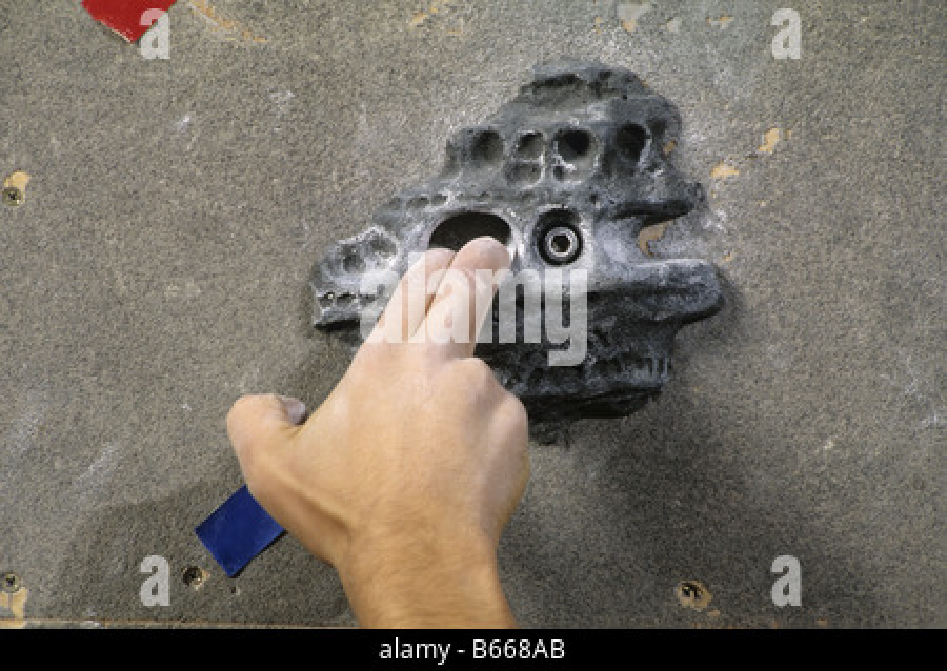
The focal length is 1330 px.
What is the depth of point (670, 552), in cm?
58.8
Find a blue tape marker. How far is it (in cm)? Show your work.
Location: (238, 531)
Edge pixels: (215, 558), (262, 507)
Apparent size = √((262 − 215)² + (558 − 507)²) = 69 px
Physical size ≈ 3.1 cm
Distance = focal length × physical size ÷ apparent size = 1330 × 3.1 ÷ 69 = 59.8 cm
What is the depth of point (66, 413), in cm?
61.5
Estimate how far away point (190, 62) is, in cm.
61.0
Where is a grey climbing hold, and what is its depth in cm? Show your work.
Location: (552, 219)
Edge pixels: (341, 240), (712, 266)
Apparent size = √((712 − 341)² + (266 − 240)²) = 372 px
Physical size ≈ 16.0 cm
Distance = focal length × physical size ÷ apparent size = 1330 × 16.0 ÷ 372 = 57.2 cm
